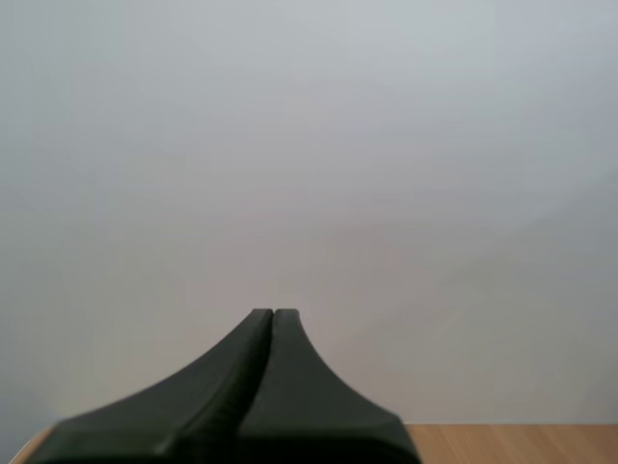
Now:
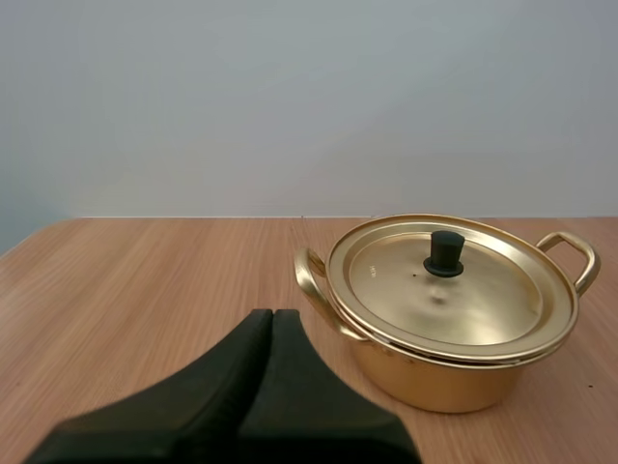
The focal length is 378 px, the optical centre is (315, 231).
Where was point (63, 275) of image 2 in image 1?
out of view
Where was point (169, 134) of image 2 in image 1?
[165, 358]
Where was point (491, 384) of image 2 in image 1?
out of view
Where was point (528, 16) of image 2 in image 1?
[449, 286]
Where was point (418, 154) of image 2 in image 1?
[372, 375]
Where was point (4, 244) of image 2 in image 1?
out of view
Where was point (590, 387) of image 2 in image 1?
out of view
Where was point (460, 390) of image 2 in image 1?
out of view
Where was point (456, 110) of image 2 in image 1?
[401, 345]
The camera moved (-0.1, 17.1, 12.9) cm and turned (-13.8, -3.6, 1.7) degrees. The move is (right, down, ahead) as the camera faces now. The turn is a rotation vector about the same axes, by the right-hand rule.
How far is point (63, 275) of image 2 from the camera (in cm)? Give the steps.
Same point in image 1: out of view, so can't triangulate
Depth ≈ 38.9 cm
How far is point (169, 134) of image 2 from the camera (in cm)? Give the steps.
Same point in image 1: (165, 358)
Lens distortion: small
Without the rotation = (165, 358) rotated by (13.8, 3.6, -1.7) degrees = (201, 265)
Shift in y = 265 − 134 = 131 px
Pixels from centre = 265 − 231 = 34 px
Depth = (focal length × move down − pixels from centre × move ahead) / shift = (378 × 17.1 − 34 × 12.9) / 131 = (6463.8 − 438.6) / 131 = 6025.2 / 131 = 46.0 cm
